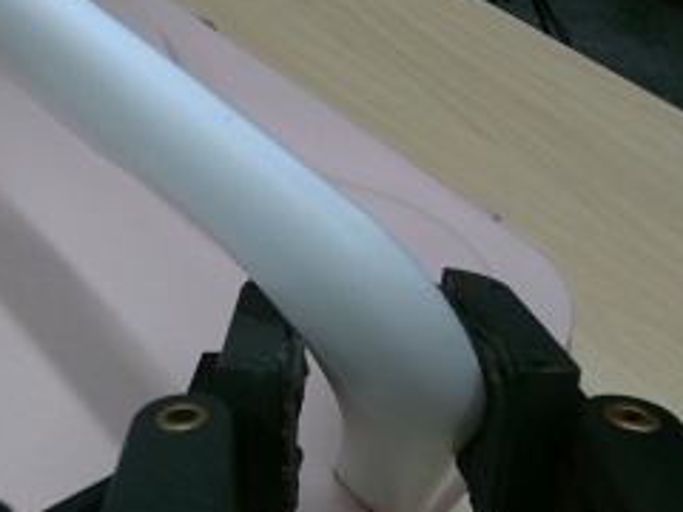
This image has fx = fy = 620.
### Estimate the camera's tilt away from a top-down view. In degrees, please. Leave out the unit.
35

